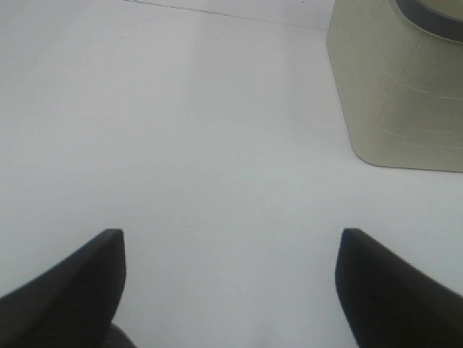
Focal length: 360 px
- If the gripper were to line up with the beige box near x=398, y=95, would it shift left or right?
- right
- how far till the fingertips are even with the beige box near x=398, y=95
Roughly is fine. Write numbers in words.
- twenty-eight centimetres
